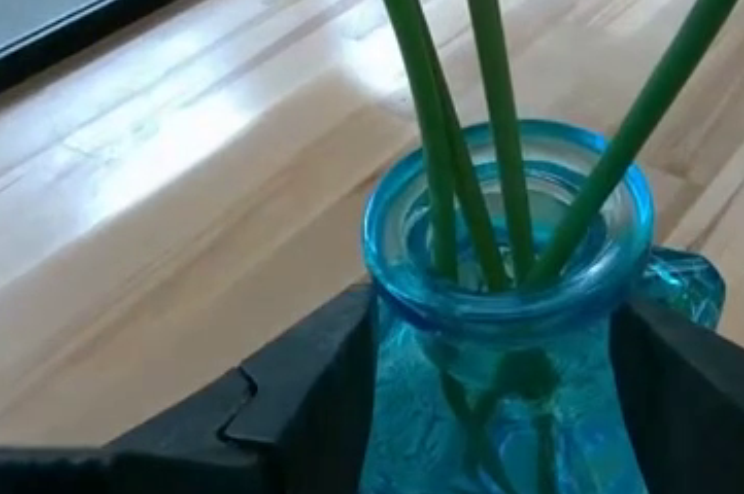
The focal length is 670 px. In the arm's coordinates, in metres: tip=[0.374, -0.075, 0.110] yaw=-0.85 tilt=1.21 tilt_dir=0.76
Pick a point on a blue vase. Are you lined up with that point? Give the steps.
Blue vase: at (501, 478)
Spot straight below the gripper: (505, 322)
Offset right in the picture: about -0.003 m
Offset up in the picture: about -0.014 m
Picture right, in the arm's axes = (cos(yaw), sin(yaw)) = (cos(-0.85), sin(-0.85)) = (0.660, -0.751)
Picture up, in the arm's axes = (-sin(yaw), cos(yaw)) = (0.751, 0.660)
Move = offset right * picture right + offset up * picture up = -0.003 * (0.660, -0.751) + (-0.014) * (0.751, 0.660) = (-0.012, -0.007) m
Goal = tip + move = (0.374, -0.075) + (-0.012, -0.007) = (0.362, -0.082) m
Distance to move = sqrt((-0.012)^2 + (-0.007)^2) = 0.014 m
Lined up (within 0.02 m)? 0.014 < 0.02, so yes
